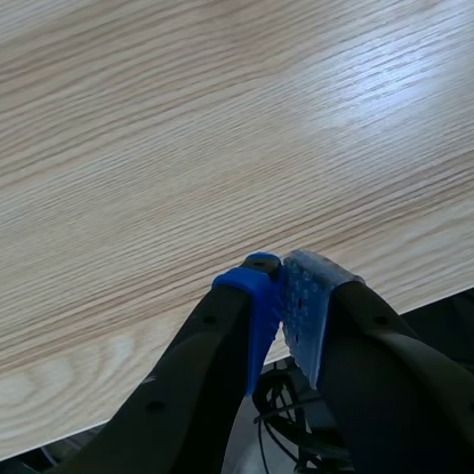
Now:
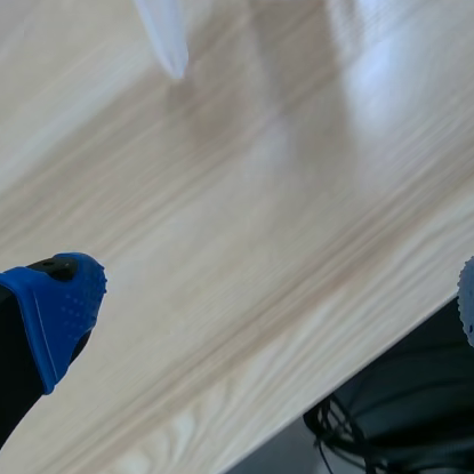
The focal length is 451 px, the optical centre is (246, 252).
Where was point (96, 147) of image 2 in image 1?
[117, 22]
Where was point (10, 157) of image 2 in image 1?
[21, 6]
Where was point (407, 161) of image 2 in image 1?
[452, 134]
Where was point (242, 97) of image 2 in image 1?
[293, 12]
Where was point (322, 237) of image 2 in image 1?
[333, 189]
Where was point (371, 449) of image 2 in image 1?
[310, 440]
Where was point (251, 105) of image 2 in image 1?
[301, 24]
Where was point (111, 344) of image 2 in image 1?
[69, 238]
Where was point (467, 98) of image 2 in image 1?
out of view
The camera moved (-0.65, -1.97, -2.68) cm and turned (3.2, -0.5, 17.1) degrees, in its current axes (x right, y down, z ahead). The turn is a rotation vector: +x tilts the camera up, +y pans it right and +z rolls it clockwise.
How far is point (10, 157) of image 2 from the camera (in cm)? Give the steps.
Same point in image 1: (21, 6)
Lens distortion: too large to triangulate
Depth ≈ 27.0 cm
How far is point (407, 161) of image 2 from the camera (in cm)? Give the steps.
Same point in image 1: (452, 134)
Lens distortion: small
Corrected for the turn = (452, 134) rotated by (-3.2, 0.5, -17.1) degrees = (414, 105)
Shift in y = 105 - 161 = -56 px
Pixels from centre = 105 - 252 = -147 px
Depth = (focal length × move down - pixels from centre × move ahead) / shift = (451 × (-1.97) - (-147) × (-2.68)) / (-56) = (-888.47 - 393.96) / (-56) = -1282.43 / (-56) = 22.9 cm
